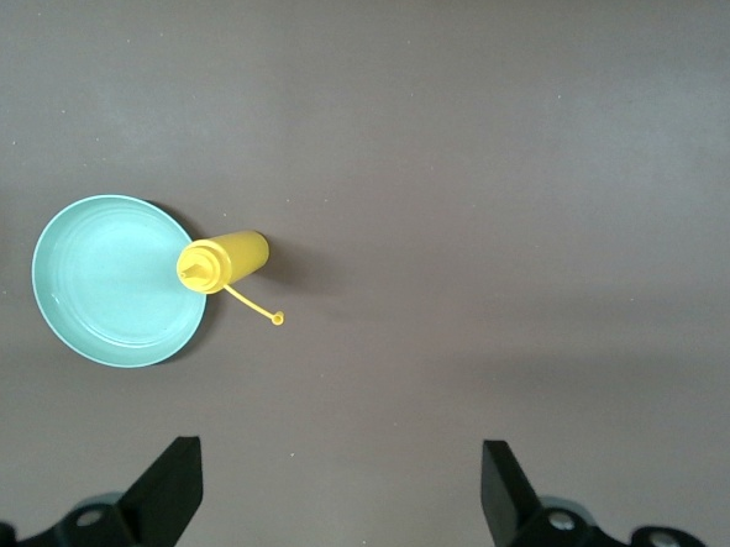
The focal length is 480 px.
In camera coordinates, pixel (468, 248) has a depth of 21 inches.
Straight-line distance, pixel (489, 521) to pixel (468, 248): 17 inches.
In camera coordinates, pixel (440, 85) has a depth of 20 inches.
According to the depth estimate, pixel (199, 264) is 16 inches from the camera.
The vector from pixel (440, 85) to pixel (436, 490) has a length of 19 inches.
